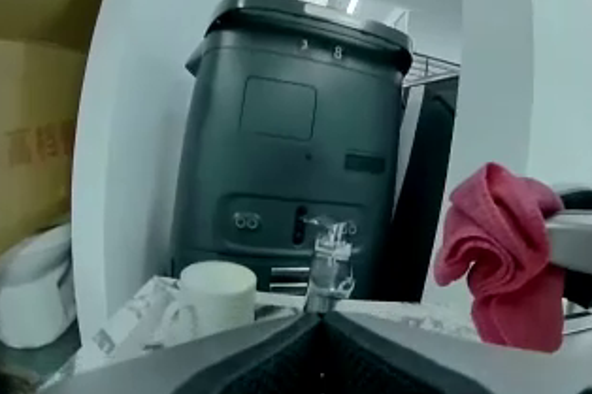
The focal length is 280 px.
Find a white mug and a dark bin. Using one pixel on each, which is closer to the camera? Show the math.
White mug: at (215, 300), depth ≈ 25.5 cm
Dark bin: at (293, 147), depth ≈ 61.0 cm
Compare the depths: 25.5 < 61.0
Closer to the camera: white mug
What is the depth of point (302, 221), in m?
0.630
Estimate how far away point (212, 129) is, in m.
0.584
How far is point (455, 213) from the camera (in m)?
0.146
